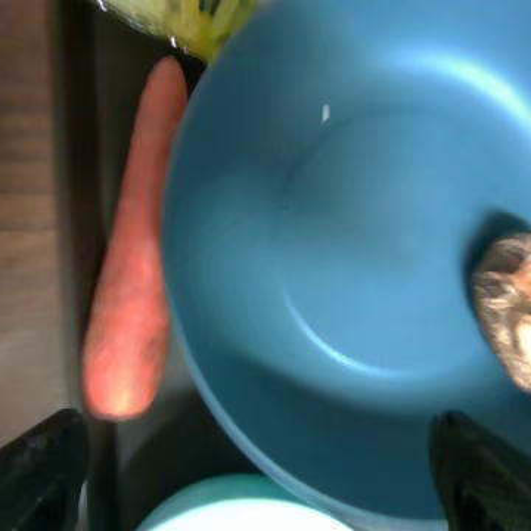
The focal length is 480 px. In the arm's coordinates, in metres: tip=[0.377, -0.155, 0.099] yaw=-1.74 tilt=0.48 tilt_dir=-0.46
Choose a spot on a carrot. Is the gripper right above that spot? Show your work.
Carrot: pixel (130, 322)
Spot straight below the gripper: (229, 363)
Offset right in the image ≈ -0.035 m
Offset up in the image ≈ 0.014 m
Image right, in the arm's axes = (cos(yaw), sin(yaw)) = (cos(-1.74), sin(-1.74)) = (-0.168, -0.986)
Image up, in the arm's axes = (-sin(yaw), cos(yaw)) = (0.986, -0.168)
Move = offset right × image right + offset up × image up = -0.035 × (-0.168, -0.986) + 0.014 × (0.986, -0.168) = (0.020, 0.032) m
Goal = tip + move = (0.377, -0.155) + (0.020, 0.032) = (0.397, -0.123) m
Length of the move = √(0.020² + 0.032²) = 0.038 m
Lined up (within 0.02 m)? 0.038 ≥ 0.02, so no
